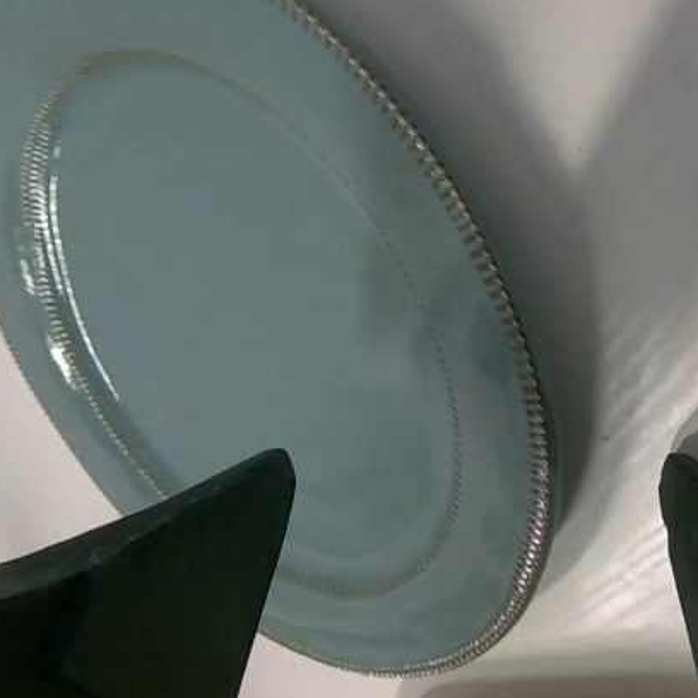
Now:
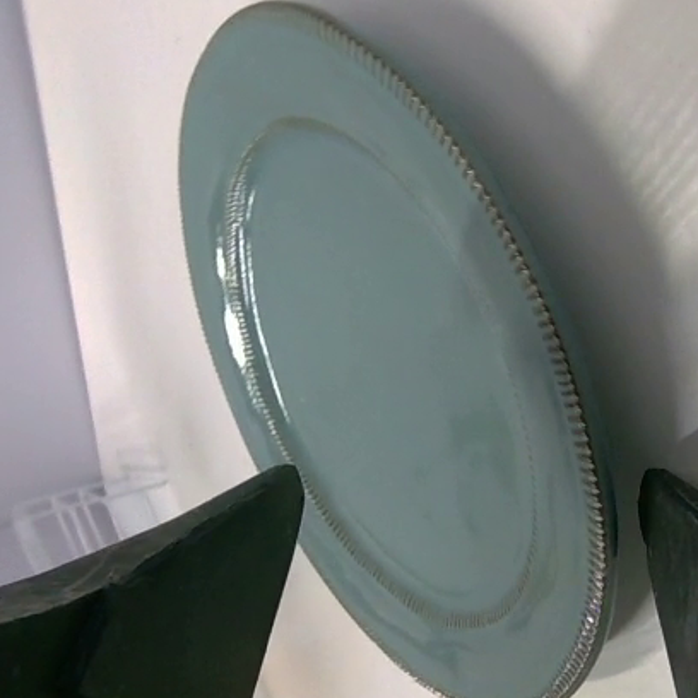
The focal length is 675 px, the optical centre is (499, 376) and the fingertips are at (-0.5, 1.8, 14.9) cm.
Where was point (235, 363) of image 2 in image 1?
[68, 389]
